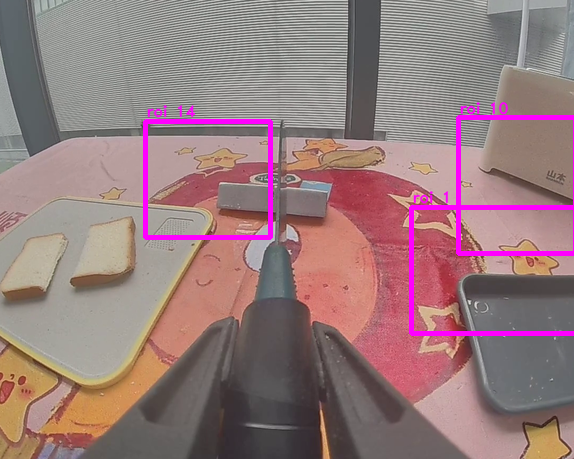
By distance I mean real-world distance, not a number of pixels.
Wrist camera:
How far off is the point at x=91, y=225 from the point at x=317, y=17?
About 77.0 cm.

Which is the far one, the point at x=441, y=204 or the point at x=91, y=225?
The point at x=441, y=204.

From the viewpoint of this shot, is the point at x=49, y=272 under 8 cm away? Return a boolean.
False

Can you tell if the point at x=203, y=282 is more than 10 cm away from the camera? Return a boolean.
True

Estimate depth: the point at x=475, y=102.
About 67.1 cm.

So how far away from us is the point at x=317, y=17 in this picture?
About 63.5 cm.

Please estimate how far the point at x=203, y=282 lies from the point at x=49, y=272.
About 14.3 cm.

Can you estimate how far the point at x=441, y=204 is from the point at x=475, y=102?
About 63.0 cm.

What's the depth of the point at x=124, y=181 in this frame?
About 36.4 cm.

